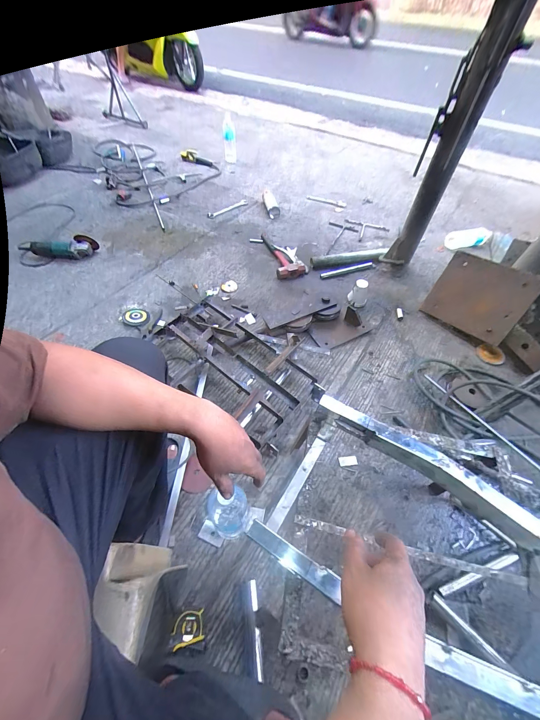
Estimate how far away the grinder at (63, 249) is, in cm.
129.8
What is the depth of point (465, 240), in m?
1.450
